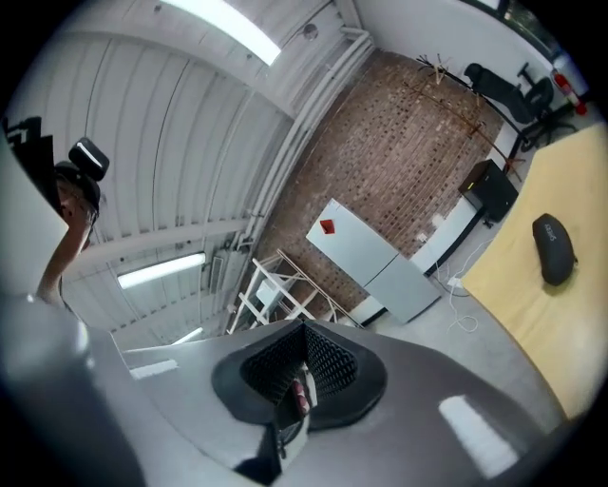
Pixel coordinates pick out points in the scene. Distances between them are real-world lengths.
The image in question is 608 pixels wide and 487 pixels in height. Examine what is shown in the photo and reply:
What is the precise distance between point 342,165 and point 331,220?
94.4 cm

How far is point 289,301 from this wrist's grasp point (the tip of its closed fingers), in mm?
2855

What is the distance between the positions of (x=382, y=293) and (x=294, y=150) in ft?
7.048

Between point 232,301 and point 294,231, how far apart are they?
3040 mm

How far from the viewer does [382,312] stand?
6.479 feet

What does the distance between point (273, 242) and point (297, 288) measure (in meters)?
0.979

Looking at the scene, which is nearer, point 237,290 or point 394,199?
point 394,199

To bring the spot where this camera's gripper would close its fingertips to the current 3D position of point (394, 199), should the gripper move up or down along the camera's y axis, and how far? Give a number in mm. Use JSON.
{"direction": "up", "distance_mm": 652}

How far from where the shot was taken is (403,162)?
141.5 centimetres

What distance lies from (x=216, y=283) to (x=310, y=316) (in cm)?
211.3

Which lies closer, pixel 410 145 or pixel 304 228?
pixel 410 145

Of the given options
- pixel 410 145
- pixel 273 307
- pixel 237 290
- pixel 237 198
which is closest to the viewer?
pixel 410 145

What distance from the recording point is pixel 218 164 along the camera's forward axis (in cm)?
152.5

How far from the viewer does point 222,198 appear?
1949 mm

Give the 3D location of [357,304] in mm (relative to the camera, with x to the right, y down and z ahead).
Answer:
(869, 922, 2139)

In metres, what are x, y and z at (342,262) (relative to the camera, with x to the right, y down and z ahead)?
(0.411, 0.167, 1.480)

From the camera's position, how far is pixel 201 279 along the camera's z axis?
2.690 meters

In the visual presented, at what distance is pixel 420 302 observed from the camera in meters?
1.166

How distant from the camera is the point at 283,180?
6.883 feet

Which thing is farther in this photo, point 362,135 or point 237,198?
point 237,198

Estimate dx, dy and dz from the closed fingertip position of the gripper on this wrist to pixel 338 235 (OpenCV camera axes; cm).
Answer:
(36.5, -17.1, 132.7)

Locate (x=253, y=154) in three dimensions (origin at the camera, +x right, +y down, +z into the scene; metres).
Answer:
(-0.719, -1.331, 1.809)

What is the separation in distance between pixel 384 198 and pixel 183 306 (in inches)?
174.04

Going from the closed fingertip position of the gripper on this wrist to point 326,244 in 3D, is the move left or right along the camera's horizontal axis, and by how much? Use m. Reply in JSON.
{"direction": "right", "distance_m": 0.253}

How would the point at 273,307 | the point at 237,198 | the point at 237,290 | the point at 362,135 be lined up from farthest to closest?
the point at 237,290 → the point at 273,307 → the point at 237,198 → the point at 362,135

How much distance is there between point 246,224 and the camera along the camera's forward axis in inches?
101.76

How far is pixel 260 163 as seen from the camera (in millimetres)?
2024
